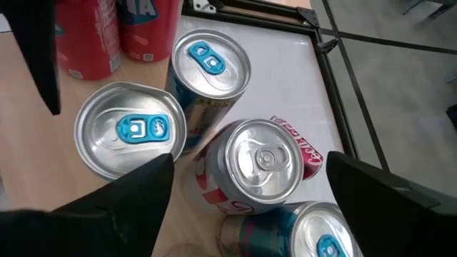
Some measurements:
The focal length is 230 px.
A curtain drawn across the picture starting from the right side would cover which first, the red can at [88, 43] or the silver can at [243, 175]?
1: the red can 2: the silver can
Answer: 2
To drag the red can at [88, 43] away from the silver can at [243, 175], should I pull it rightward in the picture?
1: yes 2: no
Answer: 2
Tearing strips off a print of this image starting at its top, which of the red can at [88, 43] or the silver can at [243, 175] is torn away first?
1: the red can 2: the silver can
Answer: 1
